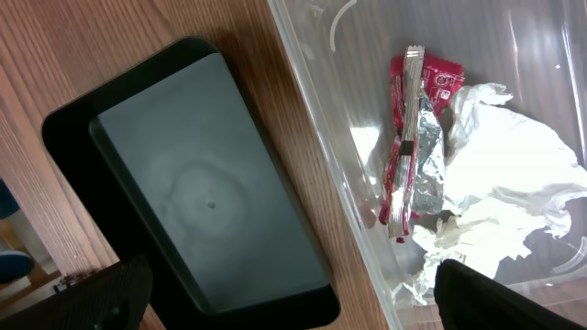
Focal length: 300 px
> Say how far the tool tip is from the red wrapper located at (414, 137). Reply in plain English.
13cm.
